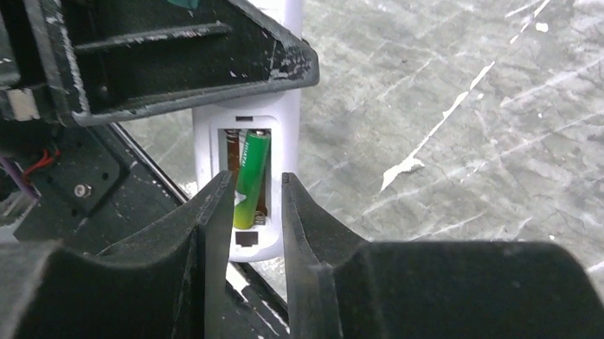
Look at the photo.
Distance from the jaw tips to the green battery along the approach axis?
approx. 0.007 metres

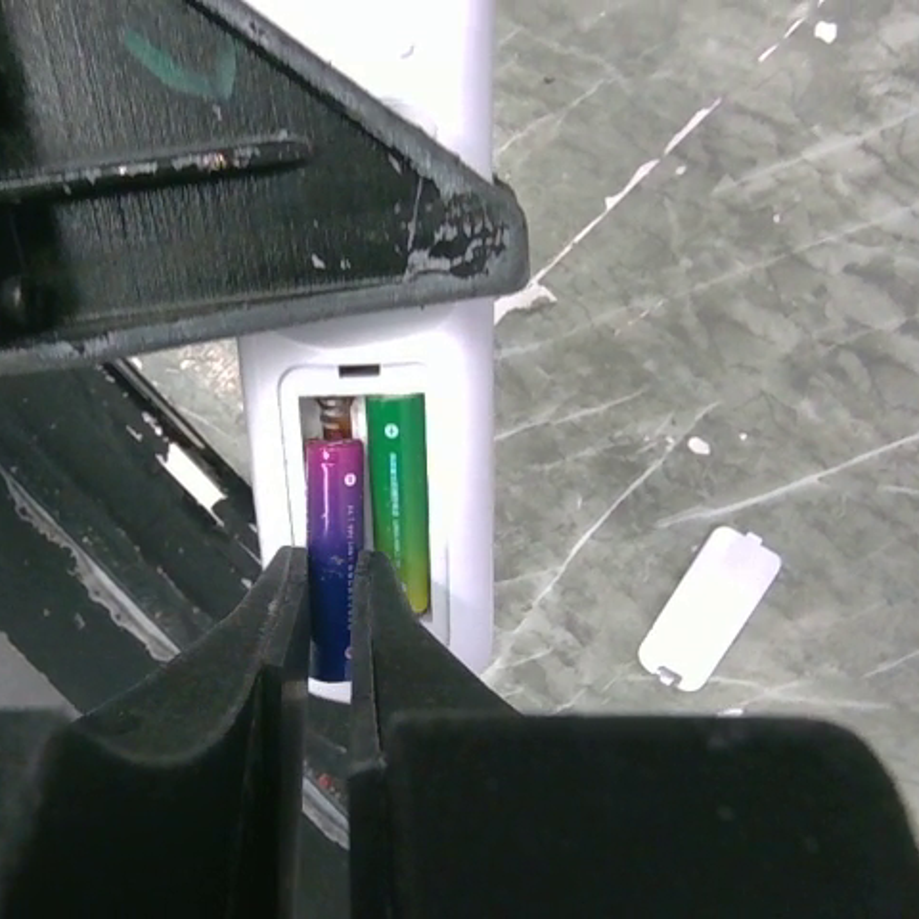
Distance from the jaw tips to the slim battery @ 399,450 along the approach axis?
approx. 0.010 metres

